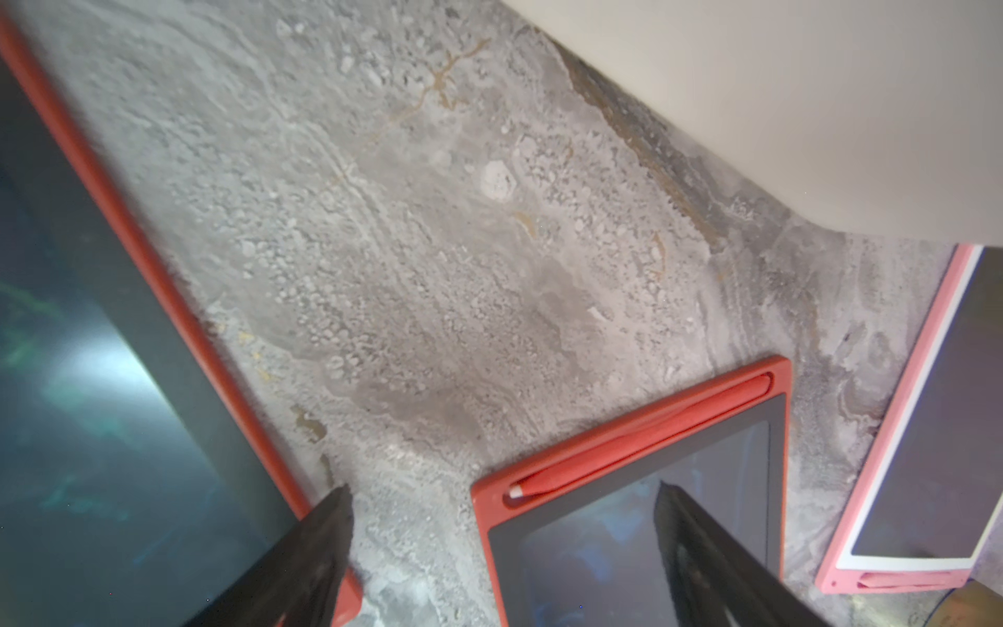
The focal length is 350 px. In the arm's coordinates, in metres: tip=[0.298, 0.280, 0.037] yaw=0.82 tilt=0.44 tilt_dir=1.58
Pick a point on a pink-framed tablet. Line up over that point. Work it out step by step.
Pink-framed tablet: pixel (914, 499)
Spot straight below the gripper: (481, 459)
Gap right in the picture ≈ 0.271 m
Gap up in the picture ≈ -0.074 m
Picture right, in the arm's axes = (cos(yaw), sin(yaw)) = (cos(0.82), sin(0.82)) = (0.682, 0.731)
Picture up, in the arm's axes = (-sin(yaw), cos(yaw)) = (-0.731, 0.682)
Move = gap right * picture right + gap up * picture up = 0.271 * (0.682, 0.731) + (-0.074) * (-0.731, 0.682) = (0.239, 0.148) m
Target = tip + move = (0.298, 0.280) + (0.239, 0.148) = (0.537, 0.428) m
Length of the move = sqrt(0.239^2 + 0.148^2) = 0.281 m
Already lined up (within 0.02 m)? 0.281 >= 0.02, so no
